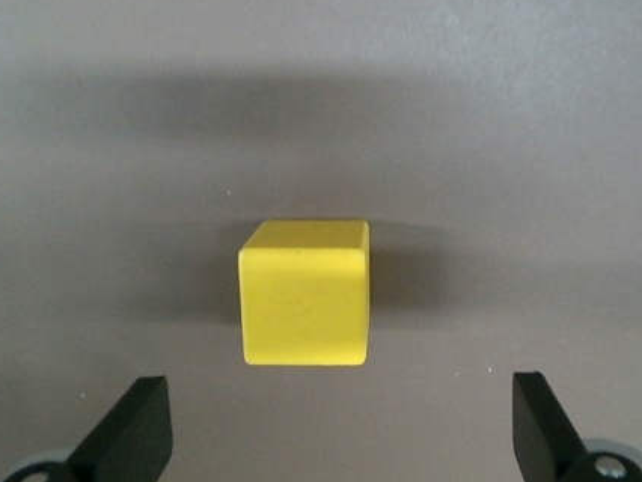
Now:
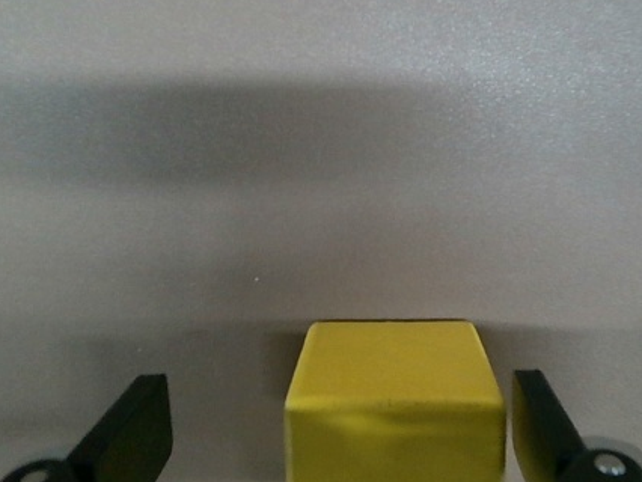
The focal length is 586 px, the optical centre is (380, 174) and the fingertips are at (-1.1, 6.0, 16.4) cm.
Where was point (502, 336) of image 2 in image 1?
[387, 229]
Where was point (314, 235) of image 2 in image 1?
[266, 166]
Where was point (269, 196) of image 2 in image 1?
[239, 143]
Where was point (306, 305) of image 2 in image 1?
[259, 209]
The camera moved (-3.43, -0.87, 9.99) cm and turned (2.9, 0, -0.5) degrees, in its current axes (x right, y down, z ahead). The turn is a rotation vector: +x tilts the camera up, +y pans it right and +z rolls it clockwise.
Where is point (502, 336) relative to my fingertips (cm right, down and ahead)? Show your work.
Match in image 1: (387, 229)
Lens distortion: small
Corrected for the turn = (387, 229) rotated by (-2.9, 0, 0.5) degrees = (386, 259)
Shift in x = 386 - 502 = -116 px
Pixels from centre = 386 - 380 = 6 px
Depth = (focal length · move right - pixels from centre · move ahead) / shift = (586 · (-3.43) - 6 · 9.99) / (-116) = (-2009.98 - 59.94) / (-116) = -2069.92 / (-116) = 17.8 cm
Right of the camera = (x - centre x) · depth / focal length = (502 - 380) · 17.8 / 586 = 3.7 cm
Down from the camera = (y - centre y) · depth / focal length = (336 - 174) · 17.8 / 586 = 4.9 cm
From the fingertips = (right, down, depth) - fingertips = (3.7, 4.9, 17.8) - (-1.1, 6.0, 16.4) = (4.8, -1.1, 1.4) cm
Between the fingers? maybe
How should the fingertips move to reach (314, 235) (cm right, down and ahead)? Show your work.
Match in image 1: (266, 166)
Lens distortion: small
Corrected for the turn = (266, 166) rotated by (-2.9, 0, 0.5) degrees = (266, 195)
Shift in x = 266 - 314 = -48 px
Pixels from centre = 266 - 380 = -114 px
Depth = (focal length · move right - pixels from centre · move ahead) / shift = (586 · (-3.43) - (-114) · 9.99) / (-48) = (-2009.98 - (-1138.86)) / (-48) = -871.12 / (-48) = 18.1 cm
Right of the camera = (x - centre x) · depth / focal length = (314 - 380) · 18.1 / 586 = -2.0 cm
Down from the camera = (y - centre y) · depth / focal length = (235 - 174) · 18.1 / 586 = 1.9 cm
From the fingertips = (right, down, depth) - fingertips = (-2.0, 1.9, 18.1) - (-1.1, 6.0, 16.4) = (-0.9, -4.1, 1.7) cm
Between the fingers? no
